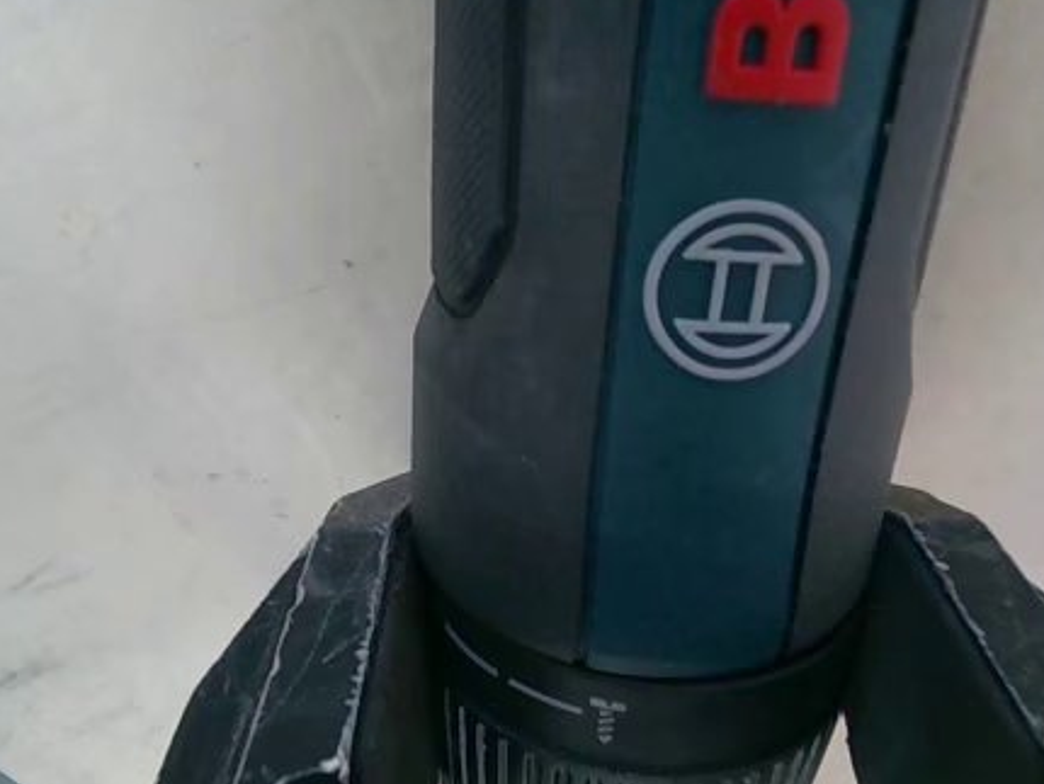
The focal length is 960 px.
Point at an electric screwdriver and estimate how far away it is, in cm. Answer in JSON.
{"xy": [710, 18], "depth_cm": 5.5}
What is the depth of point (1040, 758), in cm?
6.0
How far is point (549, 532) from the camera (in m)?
0.067
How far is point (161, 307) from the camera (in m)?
0.094
